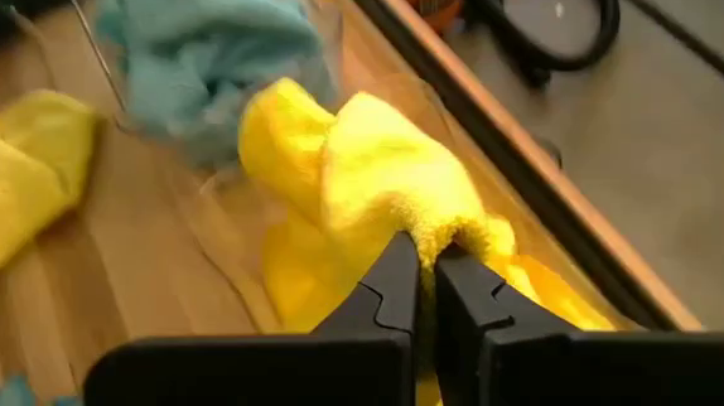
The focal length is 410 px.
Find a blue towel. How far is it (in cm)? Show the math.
Pixel: (215, 38)
Opposite edges: (125, 77), (304, 12)
Apparent span = √((304 - 125)² + (77 - 12)²) = 190 px
True span ≈ 14.0 cm
Depth = focal length × true span / apparent span = 410 × 14.0 / 190 = 30.2 cm
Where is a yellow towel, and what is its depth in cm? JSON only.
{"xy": [32, 140], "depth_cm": 36.8}
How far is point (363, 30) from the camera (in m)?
0.432
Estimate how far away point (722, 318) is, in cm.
110.1
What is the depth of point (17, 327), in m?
0.315
